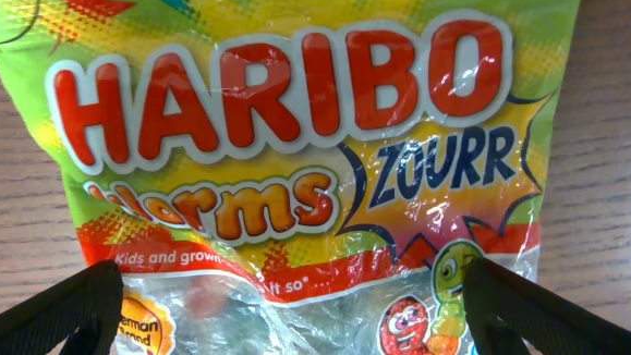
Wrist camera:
**Question:** How much should the hand move in the plane at right angles to the fingers to point right at the bag at <287, 113>?
**Answer:** 0 inches to the right, then 2 inches up.

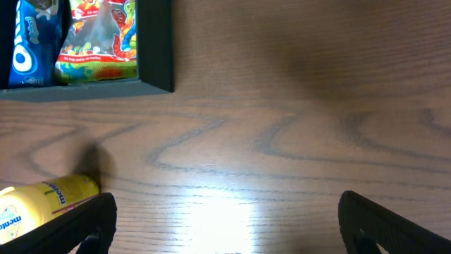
**Question:** How much should the hand move in the plane at right angles to the fingers to point right at the blue Oreo pack at <38, 38>?
**Answer:** 9 inches to the left, then 2 inches up.

